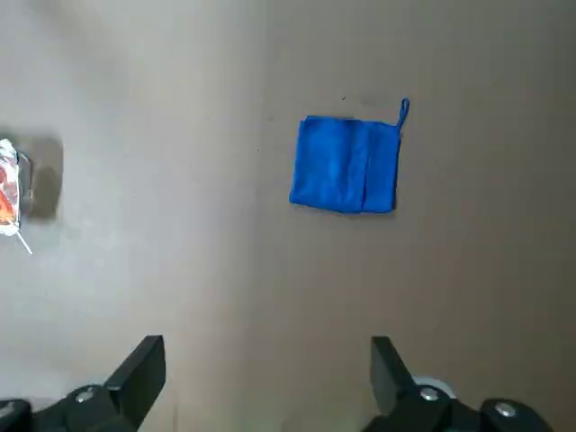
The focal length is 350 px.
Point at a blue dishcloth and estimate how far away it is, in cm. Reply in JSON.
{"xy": [346, 157], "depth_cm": 57.5}
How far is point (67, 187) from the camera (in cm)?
60.1
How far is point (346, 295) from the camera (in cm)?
61.3
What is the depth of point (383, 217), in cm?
59.3
